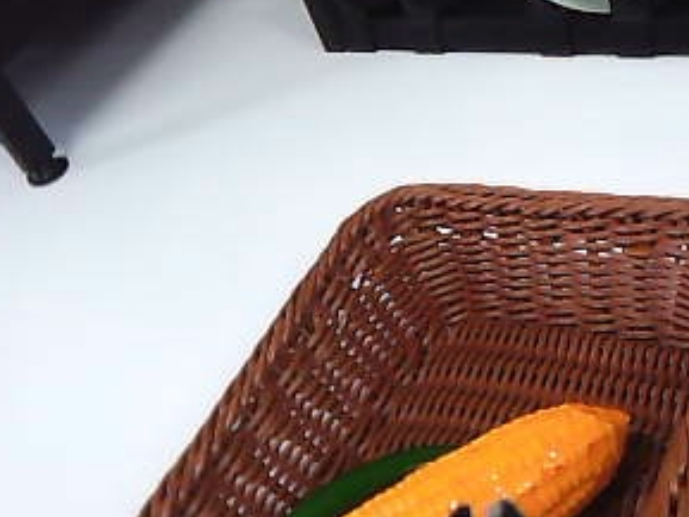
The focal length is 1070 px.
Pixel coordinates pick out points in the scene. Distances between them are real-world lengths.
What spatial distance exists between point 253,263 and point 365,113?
0.134 metres

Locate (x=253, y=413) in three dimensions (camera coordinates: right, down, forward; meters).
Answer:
(-0.035, 0.061, 0.426)

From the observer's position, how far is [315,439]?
444 millimetres

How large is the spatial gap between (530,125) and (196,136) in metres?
0.227

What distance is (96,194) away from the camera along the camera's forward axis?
0.706 meters

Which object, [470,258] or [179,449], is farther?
[179,449]

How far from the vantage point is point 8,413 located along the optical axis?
57.5cm

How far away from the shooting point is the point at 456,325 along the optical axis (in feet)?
1.601

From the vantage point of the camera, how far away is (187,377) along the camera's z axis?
545 mm

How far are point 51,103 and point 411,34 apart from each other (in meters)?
0.280

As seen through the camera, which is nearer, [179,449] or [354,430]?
[354,430]

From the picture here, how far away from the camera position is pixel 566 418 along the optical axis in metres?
0.373

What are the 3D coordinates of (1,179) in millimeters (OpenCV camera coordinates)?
(-226, -51, 762)

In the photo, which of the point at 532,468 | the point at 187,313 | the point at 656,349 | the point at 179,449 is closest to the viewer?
the point at 532,468

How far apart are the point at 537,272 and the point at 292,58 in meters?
0.347

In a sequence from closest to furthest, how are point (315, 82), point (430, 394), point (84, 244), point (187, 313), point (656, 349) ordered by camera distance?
1. point (656, 349)
2. point (430, 394)
3. point (187, 313)
4. point (84, 244)
5. point (315, 82)

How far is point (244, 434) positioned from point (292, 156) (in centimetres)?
27.4

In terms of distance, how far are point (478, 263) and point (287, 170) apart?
8.24 inches

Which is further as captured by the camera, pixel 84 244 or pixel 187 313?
pixel 84 244

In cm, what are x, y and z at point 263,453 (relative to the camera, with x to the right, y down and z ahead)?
(-3.2, 7.7, 42.6)

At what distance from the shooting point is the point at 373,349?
18.52 inches

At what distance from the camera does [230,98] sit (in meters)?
0.738

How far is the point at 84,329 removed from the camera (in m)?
0.605
